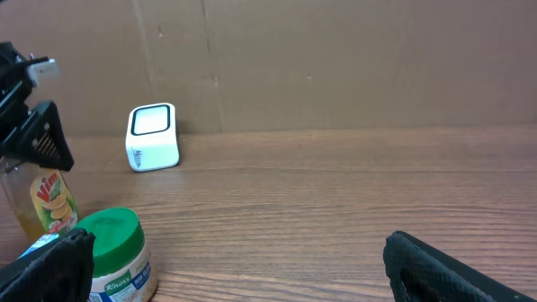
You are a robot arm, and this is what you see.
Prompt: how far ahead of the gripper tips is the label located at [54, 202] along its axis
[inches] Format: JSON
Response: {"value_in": 8.0}

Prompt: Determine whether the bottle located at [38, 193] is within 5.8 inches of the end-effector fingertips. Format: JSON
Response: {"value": false}

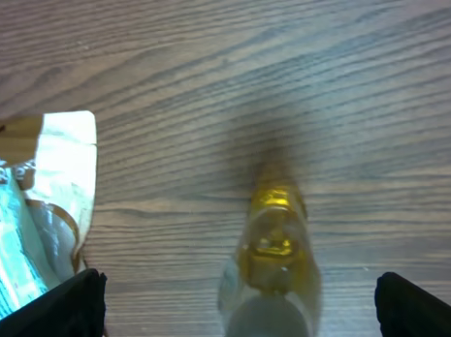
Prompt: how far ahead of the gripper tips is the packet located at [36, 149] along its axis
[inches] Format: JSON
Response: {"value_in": 6.4}

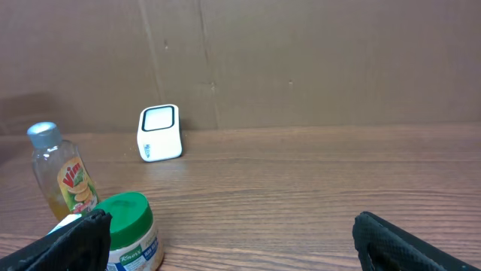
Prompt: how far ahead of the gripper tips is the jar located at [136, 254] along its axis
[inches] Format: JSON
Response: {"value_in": 4.3}

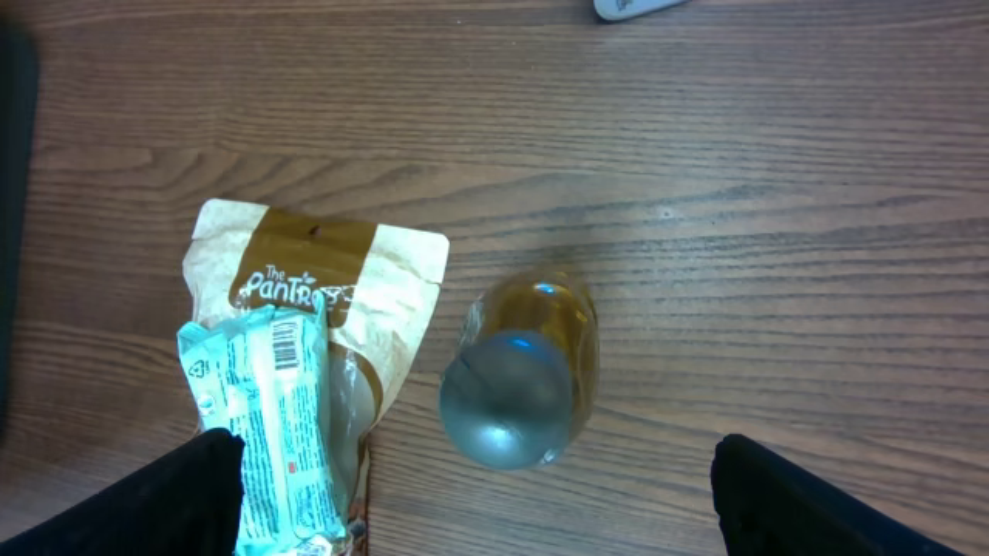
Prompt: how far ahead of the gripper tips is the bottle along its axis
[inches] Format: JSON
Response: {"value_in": 0.8}

